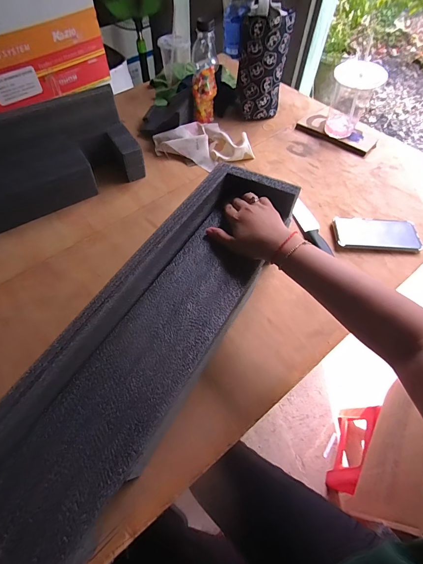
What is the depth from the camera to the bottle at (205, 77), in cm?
73.7
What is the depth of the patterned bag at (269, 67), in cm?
76.9
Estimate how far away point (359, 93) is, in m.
0.674
